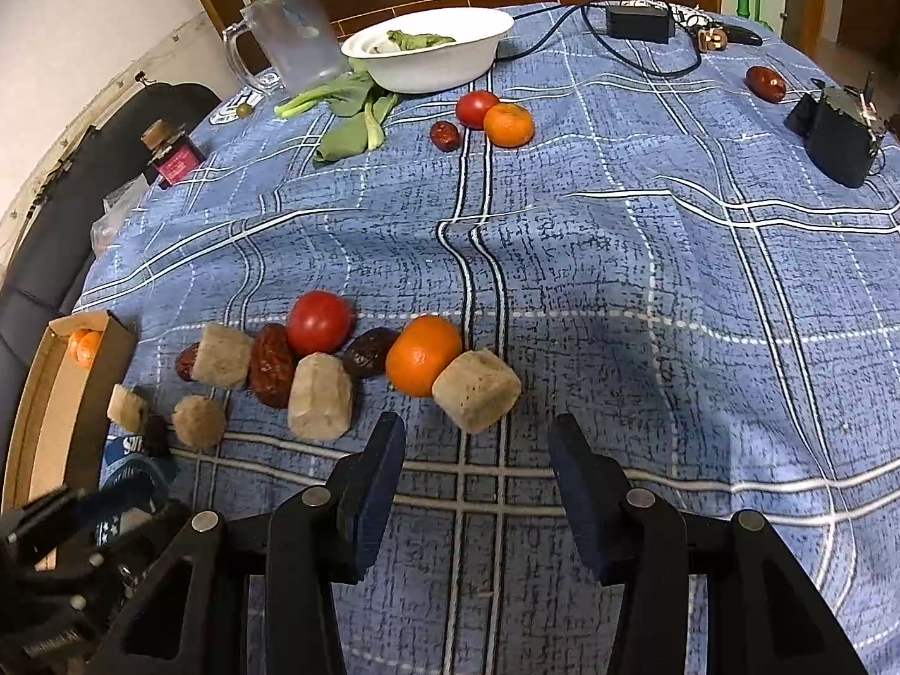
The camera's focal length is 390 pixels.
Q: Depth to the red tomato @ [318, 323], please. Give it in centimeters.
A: It's 16.8 centimeters away.
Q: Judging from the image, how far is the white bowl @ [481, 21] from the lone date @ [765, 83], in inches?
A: It comes to 10.4 inches.
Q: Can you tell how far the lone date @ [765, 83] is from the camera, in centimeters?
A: Around 21.1 centimeters.
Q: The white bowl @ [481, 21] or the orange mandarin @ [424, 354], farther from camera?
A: The white bowl is farther.
